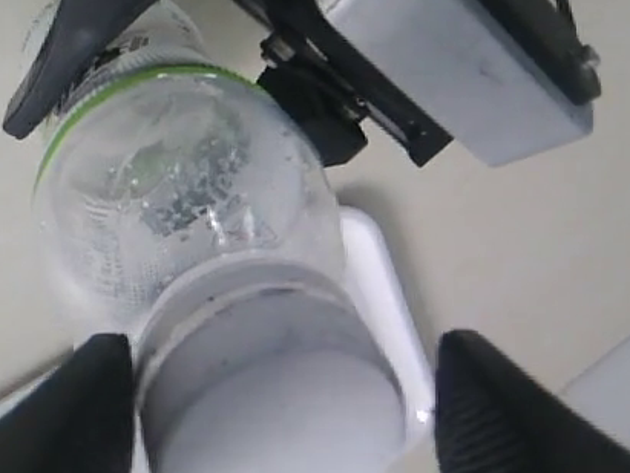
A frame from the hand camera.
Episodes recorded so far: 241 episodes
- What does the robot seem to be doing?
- Handling a clear, rounded container
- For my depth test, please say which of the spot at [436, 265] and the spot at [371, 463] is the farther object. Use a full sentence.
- Of the spot at [436, 265] and the spot at [371, 463], the more distant from the viewpoint is the spot at [436, 265].
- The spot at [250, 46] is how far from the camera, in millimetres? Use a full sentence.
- The distance between the lens and the spot at [250, 46] is 328 mm.
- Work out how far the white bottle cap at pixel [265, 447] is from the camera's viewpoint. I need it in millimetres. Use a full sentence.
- The estimated depth of the white bottle cap at pixel [265, 447] from the camera is 114 mm.
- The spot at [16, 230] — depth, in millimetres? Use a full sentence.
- The distance between the lens and the spot at [16, 230] is 322 mm.
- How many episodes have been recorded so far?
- 241 episodes
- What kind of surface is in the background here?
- A plain beige surface
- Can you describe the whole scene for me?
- A clear, rounded container with a large pale grey or white cap-like end fills much of the left and centre of the view, with a green line around its far end. Black mechanical parts and a silvery-grey box-like part are near the top, and two blurry dark shapes are at the bottom. A white object lies behind the container on a plain beige surface.
